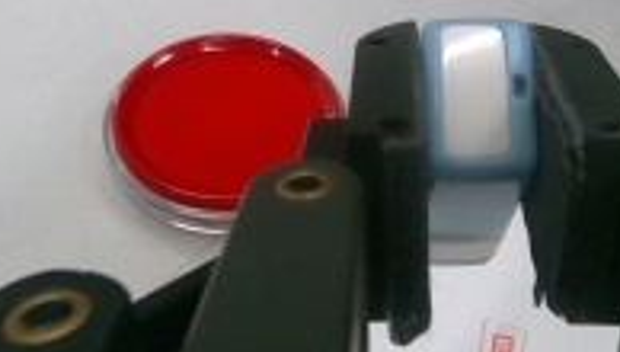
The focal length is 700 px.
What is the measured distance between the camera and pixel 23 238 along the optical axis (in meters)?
0.226

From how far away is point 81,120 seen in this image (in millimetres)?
254

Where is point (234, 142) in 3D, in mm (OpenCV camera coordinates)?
(-24, -11, 236)

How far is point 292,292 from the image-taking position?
2.55 inches

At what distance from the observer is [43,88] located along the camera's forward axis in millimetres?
261

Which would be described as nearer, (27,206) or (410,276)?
(410,276)

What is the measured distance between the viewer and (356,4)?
29.9cm

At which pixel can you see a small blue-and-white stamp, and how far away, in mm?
(471, 110), 101 mm

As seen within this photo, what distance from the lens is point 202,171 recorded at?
228 millimetres

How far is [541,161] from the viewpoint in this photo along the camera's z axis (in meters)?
0.097

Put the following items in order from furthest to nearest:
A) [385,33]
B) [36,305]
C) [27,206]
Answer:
[27,206] > [385,33] > [36,305]

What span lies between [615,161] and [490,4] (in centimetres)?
24.4

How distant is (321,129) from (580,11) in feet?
0.838

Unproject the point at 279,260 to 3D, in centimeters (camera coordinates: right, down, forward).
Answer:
(-0.3, 0.8, 6.9)

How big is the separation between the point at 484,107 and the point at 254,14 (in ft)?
0.673

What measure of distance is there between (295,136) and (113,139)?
0.188 feet

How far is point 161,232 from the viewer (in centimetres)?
23.0

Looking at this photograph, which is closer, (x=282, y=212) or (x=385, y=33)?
(x=282, y=212)
